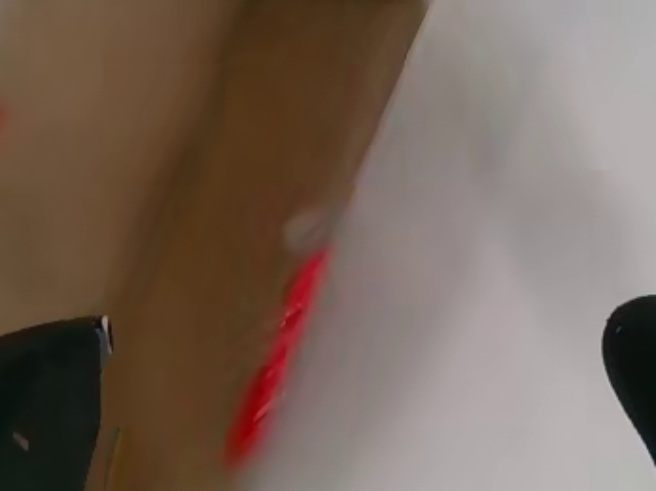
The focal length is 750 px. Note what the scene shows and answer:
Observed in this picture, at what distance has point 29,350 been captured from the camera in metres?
0.08

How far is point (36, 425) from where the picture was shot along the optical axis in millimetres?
72

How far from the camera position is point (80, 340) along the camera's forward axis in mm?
87

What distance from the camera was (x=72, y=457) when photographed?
8.3 centimetres

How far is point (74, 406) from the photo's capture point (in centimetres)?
8.3

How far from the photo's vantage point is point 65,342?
0.08 metres

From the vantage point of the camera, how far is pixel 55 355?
3.12 inches

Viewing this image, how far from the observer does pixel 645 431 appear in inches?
3.61
